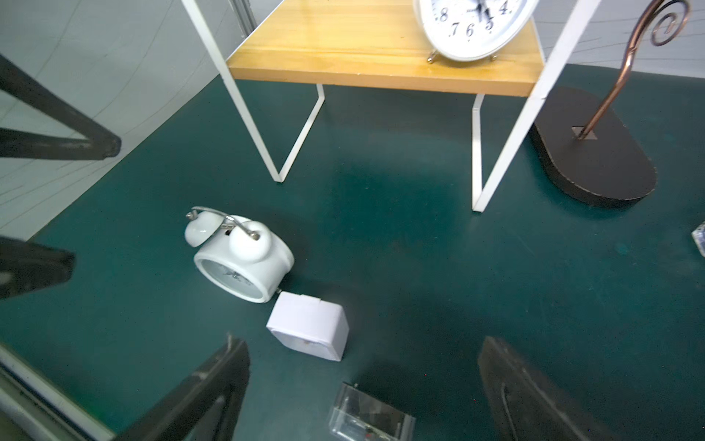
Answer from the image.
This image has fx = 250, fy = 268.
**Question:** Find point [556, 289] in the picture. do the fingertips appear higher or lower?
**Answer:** lower

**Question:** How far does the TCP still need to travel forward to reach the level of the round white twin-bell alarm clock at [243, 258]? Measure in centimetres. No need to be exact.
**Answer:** approximately 12 cm

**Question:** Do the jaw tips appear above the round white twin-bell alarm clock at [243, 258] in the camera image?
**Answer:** no

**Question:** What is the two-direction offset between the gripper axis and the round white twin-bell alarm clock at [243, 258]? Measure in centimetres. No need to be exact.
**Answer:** 11 cm to the left, 4 cm down

